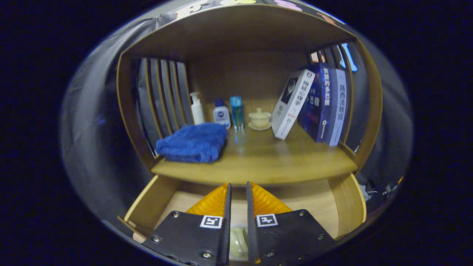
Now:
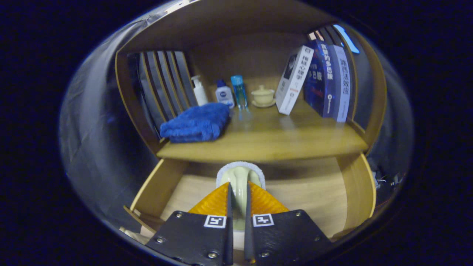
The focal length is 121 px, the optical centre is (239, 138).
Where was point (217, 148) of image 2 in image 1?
[214, 170]
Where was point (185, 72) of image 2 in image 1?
[184, 86]
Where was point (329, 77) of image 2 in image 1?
[326, 103]
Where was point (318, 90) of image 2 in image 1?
[313, 116]
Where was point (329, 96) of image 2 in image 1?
[324, 121]
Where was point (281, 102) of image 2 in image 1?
[278, 127]
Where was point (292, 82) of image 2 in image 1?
[290, 108]
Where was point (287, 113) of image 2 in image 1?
[283, 138]
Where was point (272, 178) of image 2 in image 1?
hidden
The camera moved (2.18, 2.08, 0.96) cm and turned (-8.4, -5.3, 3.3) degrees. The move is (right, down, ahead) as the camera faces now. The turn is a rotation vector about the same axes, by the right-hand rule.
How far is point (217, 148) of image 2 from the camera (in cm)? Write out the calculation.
In image 1: (214, 170)
Lens distortion: too large to triangulate
Depth by eye ≈ 26.0 cm
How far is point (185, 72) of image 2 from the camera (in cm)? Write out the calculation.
In image 1: (184, 86)
Lens distortion: too large to triangulate
Depth by eye ≈ 38.8 cm
